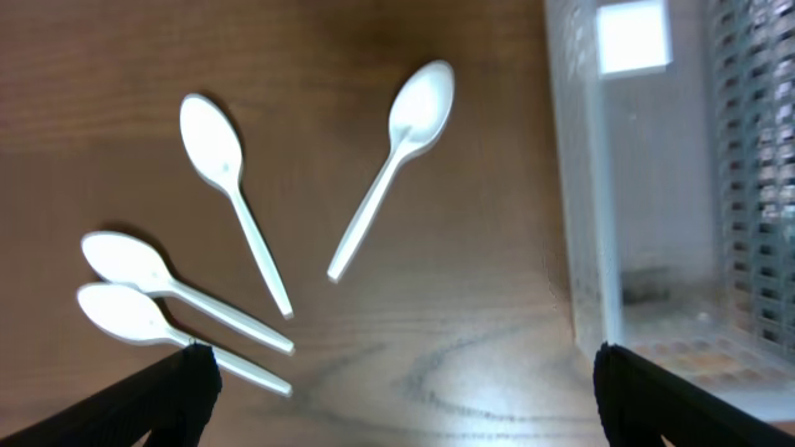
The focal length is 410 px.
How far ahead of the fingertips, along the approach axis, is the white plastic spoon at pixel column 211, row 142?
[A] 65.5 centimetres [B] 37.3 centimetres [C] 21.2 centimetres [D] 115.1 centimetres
C
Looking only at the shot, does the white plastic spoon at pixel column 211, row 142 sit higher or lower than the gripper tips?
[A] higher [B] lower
A
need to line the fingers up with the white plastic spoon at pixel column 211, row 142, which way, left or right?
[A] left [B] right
A
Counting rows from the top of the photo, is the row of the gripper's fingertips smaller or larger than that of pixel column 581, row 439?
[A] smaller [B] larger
A
